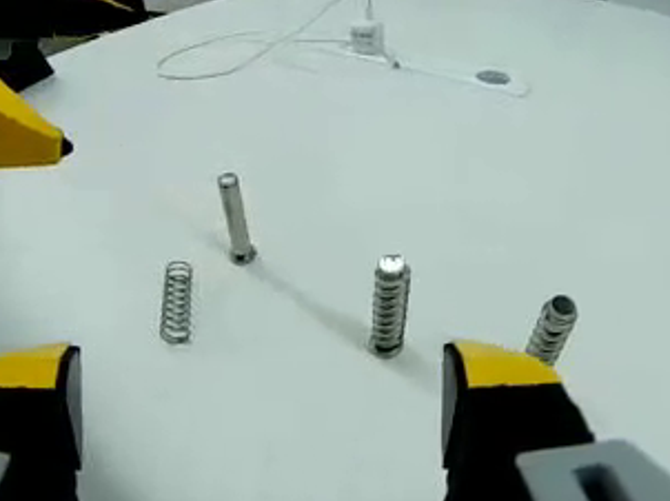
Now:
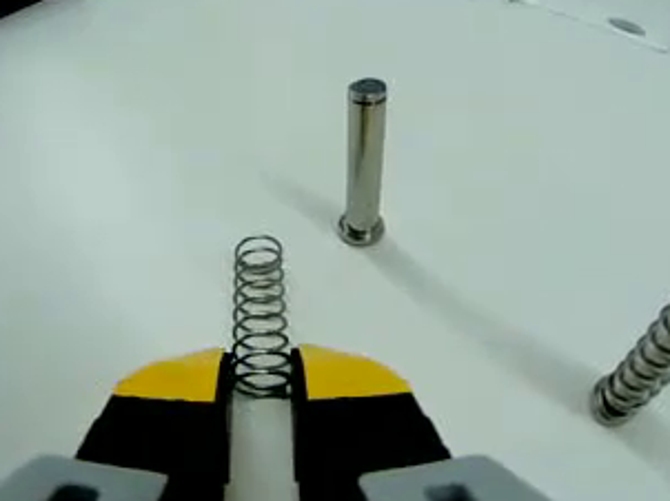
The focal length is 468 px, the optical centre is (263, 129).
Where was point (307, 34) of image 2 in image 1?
[226, 119]
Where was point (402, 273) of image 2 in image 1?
[266, 277]
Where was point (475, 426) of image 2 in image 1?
[295, 353]
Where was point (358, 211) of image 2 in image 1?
[236, 244]
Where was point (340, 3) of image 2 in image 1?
[255, 87]
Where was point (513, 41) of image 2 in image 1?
[383, 108]
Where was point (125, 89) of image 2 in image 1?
[98, 172]
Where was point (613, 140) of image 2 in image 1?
[436, 182]
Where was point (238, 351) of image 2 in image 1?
[172, 320]
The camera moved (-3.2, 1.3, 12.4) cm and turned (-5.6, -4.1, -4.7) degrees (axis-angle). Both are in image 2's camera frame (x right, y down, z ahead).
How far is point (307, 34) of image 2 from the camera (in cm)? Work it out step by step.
Match in image 1: (226, 119)
Lens distortion: small
With the camera's turn undone = (226, 119) rotated by (5.6, 4.1, 4.7) degrees = (262, 71)
Shift in x = 262 - 307 = -45 px
Pixels from centre = 262 - 263 = -1 px
Depth = (focal length × move right - pixels from centre × move ahead) / shift = (468 × (-3.2) - (-1) × 12.4) / (-45) = (-1497.6 - (-12.4)) / (-45) = -1485.2 / (-45) = 33.0 cm
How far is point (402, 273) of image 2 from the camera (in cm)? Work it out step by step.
Match in image 1: (266, 277)
Lens distortion: too large to triangulate
Depth by eye ≈ 14.4 cm
